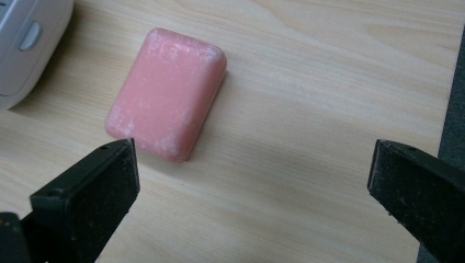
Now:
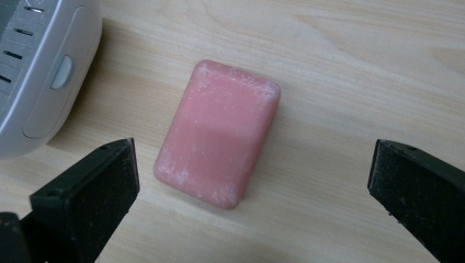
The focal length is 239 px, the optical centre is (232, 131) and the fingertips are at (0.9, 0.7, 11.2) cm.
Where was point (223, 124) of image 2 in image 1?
[168, 82]
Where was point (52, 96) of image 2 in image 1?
[19, 58]
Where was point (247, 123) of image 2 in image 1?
[189, 80]
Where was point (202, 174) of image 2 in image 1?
[146, 126]
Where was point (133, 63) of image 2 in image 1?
[101, 38]
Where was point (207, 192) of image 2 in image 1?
[150, 142]
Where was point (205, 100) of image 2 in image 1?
[153, 61]
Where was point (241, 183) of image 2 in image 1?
[182, 135]
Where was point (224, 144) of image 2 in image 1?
[167, 98]
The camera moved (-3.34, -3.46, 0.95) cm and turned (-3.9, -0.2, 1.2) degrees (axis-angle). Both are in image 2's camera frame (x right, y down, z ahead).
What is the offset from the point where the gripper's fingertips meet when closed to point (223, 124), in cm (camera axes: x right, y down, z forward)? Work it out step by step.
Same point in image 1: (168, 82)
Lens distortion: small
Without the rotation = (168, 82) rotated by (3.9, 0.2, -1.2) degrees = (167, 66)
Shift in y = 66 − 124 = -58 px
Pixels from centre = 66 − 131 = -65 px
Depth = (focal length × move down − pixels from centre × move ahead) ÷ shift = (239 × (-3.46) − (-65) × 0.95) ÷ (-58) = (-826.94 − (-61.75)) ÷ (-58) = -765.19 ÷ (-58) = 13.2 cm
Right of the camera = (x − centre x) × depth ÷ focal length = (223 − 232) × 13.2 ÷ 239 = -0.5 cm
Down from the camera = (y − centre y) × depth ÷ focal length = (124 − 131) × 13.2 ÷ 239 = -0.4 cm
Offset = (right, down, depth) − fingertips = (-0.5, -0.4, 13.2) − (0.9, 0.7, 11.2) = (-1.4, -1.1, 2.0) cm
Between the fingers? no
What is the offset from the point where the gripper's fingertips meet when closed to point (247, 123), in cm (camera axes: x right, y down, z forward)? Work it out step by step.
Same point in image 1: (189, 80)
Lens distortion: small
Without the rotation = (189, 80) rotated by (3.9, 0.2, -1.2) degrees = (188, 64)
Shift in x = 188 − 247 = -59 px
Pixels from centre = 188 − 232 = -44 px
Depth = (focal length × move right − pixels from centre × move ahead) ÷ shift = (239 × (-3.34) − (-44) × 0.95) ÷ (-59) = (-798.26 − (-41.8)) ÷ (-59) = -756.46 ÷ (-59) = 12.8 cm
Right of the camera = (x − centre x) × depth ÷ focal length = (247 − 232) × 12.8 ÷ 239 = 0.8 cm
Down from the camera = (y − centre y) × depth ÷ focal length = (123 − 131) × 12.8 ÷ 239 = -0.4 cm
Offset = (right, down, depth) − fingertips = (0.8, -0.4, 12.8) − (0.9, 0.7, 11.2) = (-0.1, -1.1, 1.6) cm
Between the fingers? no
